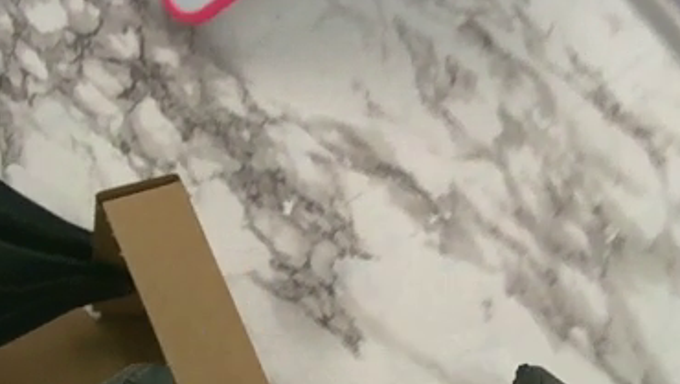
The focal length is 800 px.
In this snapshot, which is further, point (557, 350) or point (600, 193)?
point (600, 193)

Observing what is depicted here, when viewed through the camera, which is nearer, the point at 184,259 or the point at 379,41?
the point at 184,259

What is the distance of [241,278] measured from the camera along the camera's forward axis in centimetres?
42.7

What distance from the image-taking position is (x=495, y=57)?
0.53m

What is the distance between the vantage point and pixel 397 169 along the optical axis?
47.7 cm

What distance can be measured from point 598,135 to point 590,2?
10.5cm

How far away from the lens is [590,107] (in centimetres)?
53.3

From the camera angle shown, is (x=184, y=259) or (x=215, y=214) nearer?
(x=184, y=259)

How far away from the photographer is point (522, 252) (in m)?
0.47

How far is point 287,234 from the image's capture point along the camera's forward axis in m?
0.44

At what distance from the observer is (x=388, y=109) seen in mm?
493

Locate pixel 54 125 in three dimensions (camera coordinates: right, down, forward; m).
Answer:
(-0.152, -0.034, 0.437)

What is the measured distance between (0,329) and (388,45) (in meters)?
0.29

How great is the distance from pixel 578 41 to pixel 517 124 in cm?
8.8

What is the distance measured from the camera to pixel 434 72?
51.3cm

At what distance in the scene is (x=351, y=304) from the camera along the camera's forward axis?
0.44 meters

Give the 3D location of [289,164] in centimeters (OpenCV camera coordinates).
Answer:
(-2.8, -1.5, 46.1)

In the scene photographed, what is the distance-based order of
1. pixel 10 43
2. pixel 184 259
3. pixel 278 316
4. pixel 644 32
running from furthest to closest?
pixel 644 32, pixel 10 43, pixel 278 316, pixel 184 259

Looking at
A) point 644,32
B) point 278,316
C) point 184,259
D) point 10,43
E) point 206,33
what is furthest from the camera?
point 644,32

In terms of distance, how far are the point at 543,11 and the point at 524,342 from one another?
235mm

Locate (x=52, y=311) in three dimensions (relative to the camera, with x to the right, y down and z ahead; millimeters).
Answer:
(-119, 50, 330)

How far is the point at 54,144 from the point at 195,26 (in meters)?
0.11

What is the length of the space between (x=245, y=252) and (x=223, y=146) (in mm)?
64
